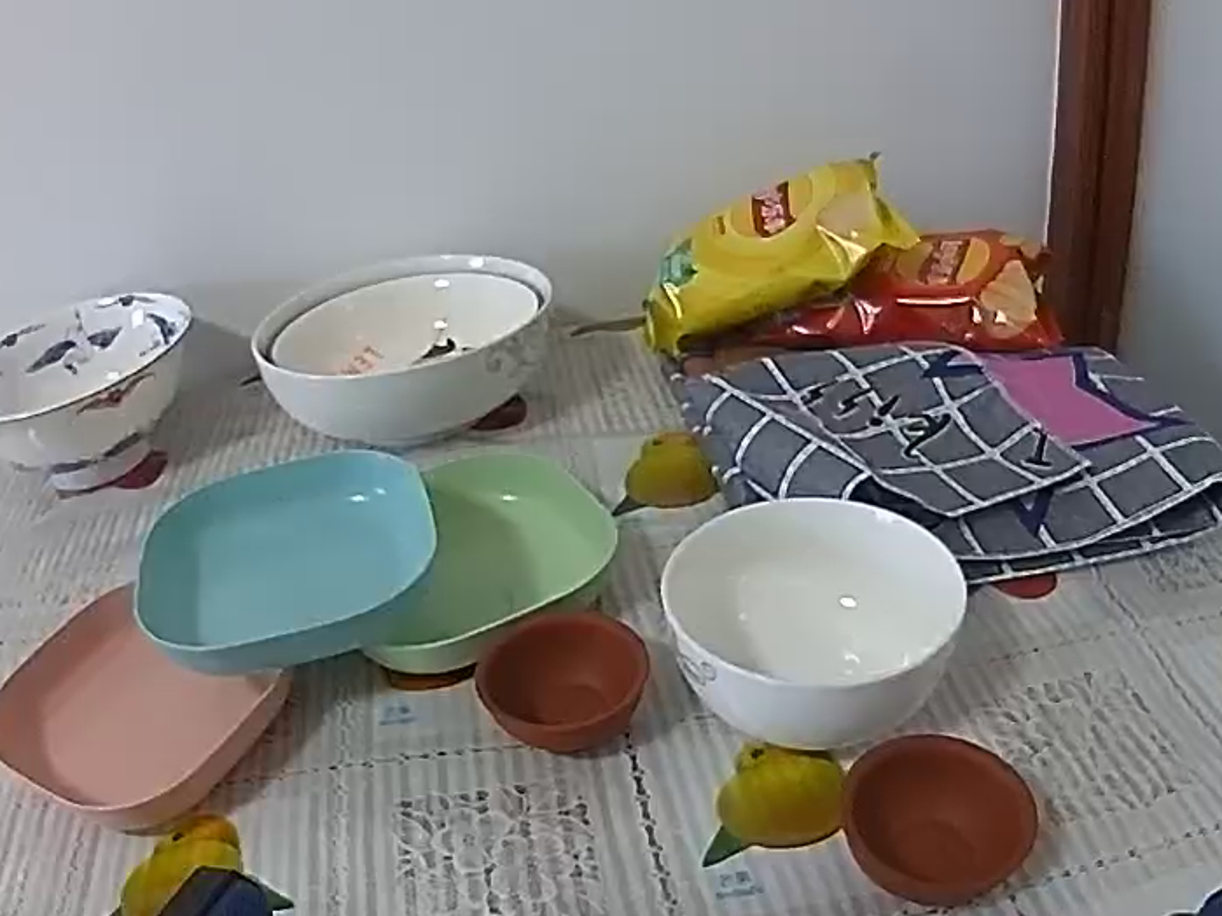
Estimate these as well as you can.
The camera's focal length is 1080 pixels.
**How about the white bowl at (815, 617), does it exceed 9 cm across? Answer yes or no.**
Yes.

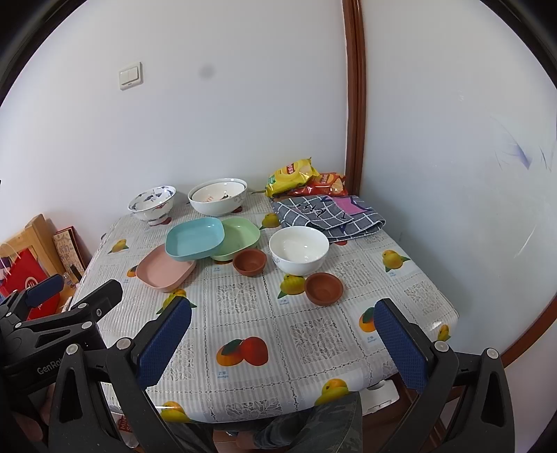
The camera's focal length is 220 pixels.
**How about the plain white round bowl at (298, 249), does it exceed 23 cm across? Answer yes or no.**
No.

